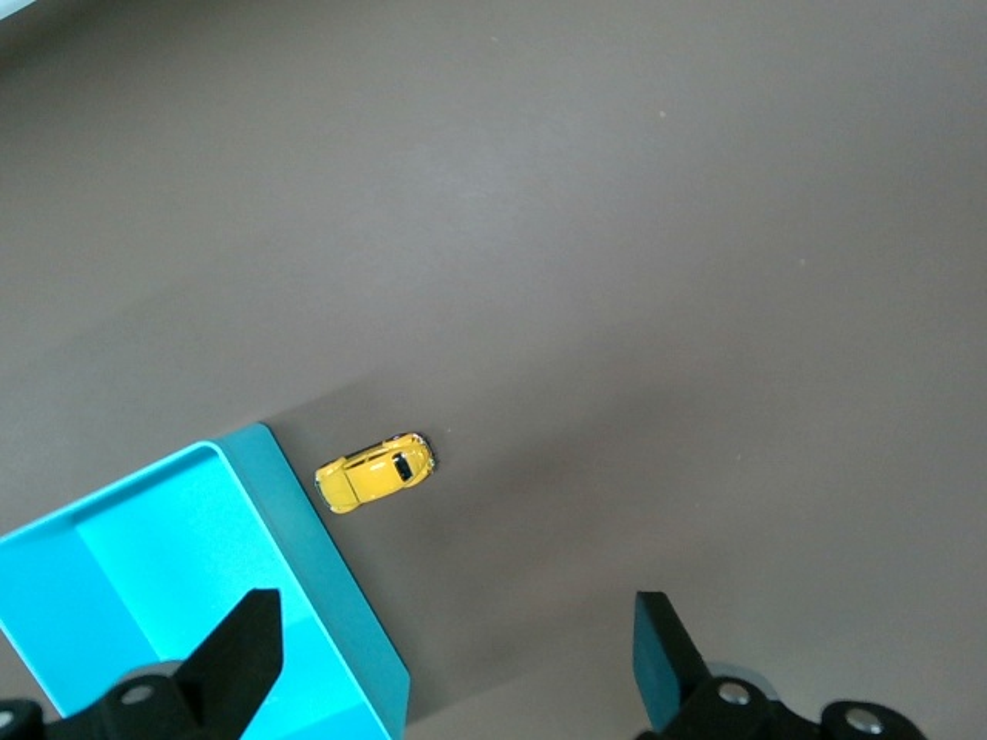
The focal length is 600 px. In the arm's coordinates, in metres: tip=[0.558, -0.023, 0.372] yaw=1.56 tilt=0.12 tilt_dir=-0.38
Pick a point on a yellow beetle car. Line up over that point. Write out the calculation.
Yellow beetle car: at (392, 466)
Where the gripper would land: (505, 361)
Offset right in the image ≈ -0.099 m
Offset up in the image ≈ -0.087 m
Image right, in the arm's axes = (cos(yaw), sin(yaw)) = (cos(1.56), sin(1.56)) = (0.011, 1.000)
Image up, in the arm's axes = (-sin(yaw), cos(yaw)) = (-1.000, 0.011)
Move = offset right × image right + offset up × image up = -0.099 × (0.011, 1.000) + (-0.087) × (-1.000, 0.011) = (0.086, -0.100) m
Goal = tip + move = (0.558, -0.023) + (0.086, -0.100) = (0.644, -0.123) m
Distance to move = √(0.086² + (-0.100)²) = 0.132 m
Lined up before the move (within 0.02 m)? 0.132 ≥ 0.02, so no
